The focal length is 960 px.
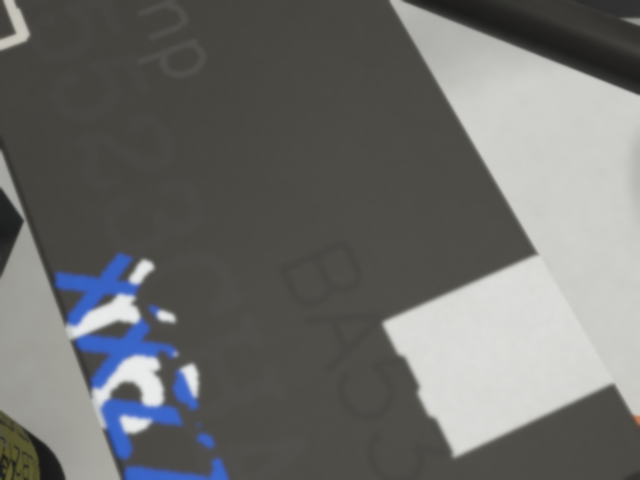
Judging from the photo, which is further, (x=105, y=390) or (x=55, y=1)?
(x=55, y=1)

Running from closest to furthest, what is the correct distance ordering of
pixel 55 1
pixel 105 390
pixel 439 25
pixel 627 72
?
pixel 105 390, pixel 55 1, pixel 627 72, pixel 439 25

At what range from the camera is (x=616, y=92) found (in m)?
0.45

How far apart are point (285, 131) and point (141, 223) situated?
0.071 feet

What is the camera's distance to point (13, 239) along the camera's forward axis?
1.371ft

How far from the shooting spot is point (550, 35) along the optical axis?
1.092 ft

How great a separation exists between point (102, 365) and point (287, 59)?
1.84 inches

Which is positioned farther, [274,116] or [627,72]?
[627,72]

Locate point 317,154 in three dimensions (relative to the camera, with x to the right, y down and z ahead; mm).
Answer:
(0, -11, 122)

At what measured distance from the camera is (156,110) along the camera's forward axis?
0.410ft

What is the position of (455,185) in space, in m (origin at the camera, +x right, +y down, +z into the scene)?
(0.017, -0.007, 0.120)

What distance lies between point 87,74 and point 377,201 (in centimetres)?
4.2

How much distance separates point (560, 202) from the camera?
427 millimetres

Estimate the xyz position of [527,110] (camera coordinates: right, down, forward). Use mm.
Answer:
(96, -60, 445)

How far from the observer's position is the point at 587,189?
429 millimetres

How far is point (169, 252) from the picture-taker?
0.12m

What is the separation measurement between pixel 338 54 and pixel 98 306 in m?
0.05

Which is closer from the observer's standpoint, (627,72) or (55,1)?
(55,1)

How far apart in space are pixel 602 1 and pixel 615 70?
14.3cm

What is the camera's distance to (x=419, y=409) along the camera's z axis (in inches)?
4.30

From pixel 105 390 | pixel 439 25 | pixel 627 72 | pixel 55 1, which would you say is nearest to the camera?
pixel 105 390

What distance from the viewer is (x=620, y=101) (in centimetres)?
44.7

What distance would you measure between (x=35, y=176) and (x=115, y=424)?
34 mm
